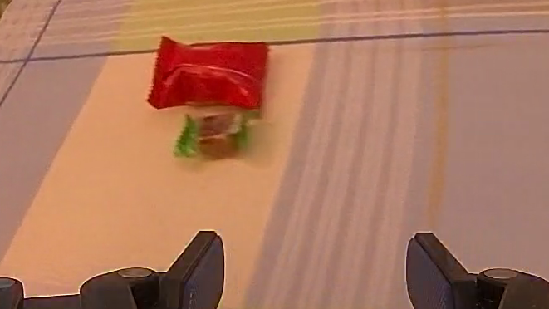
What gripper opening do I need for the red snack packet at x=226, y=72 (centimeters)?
3.5
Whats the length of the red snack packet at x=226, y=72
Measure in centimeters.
6.4
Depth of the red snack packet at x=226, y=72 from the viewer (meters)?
0.340
